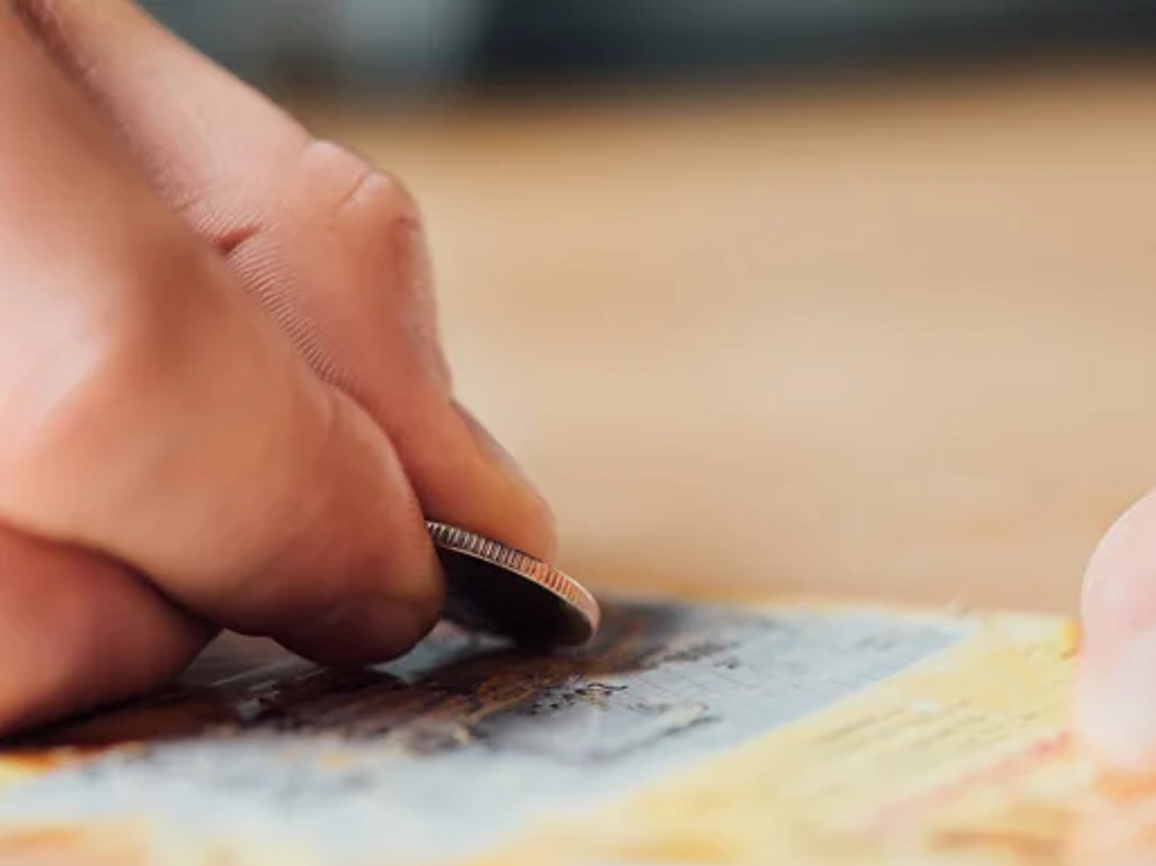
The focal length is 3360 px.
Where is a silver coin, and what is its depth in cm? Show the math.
Pixel: (510, 593)
Endpoints: (429, 535), (595, 633)
Apparent span = sqrt((595 - 429)^2 + (633 - 535)^2) = 193 px
Real span ≈ 1.6 cm
Distance from the camera = focal length * real span / apparent span = 3360 * 1.6 / 193 = 27.9 cm
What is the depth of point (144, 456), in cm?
24.2
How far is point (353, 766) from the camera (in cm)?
24.4
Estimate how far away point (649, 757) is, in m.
0.24
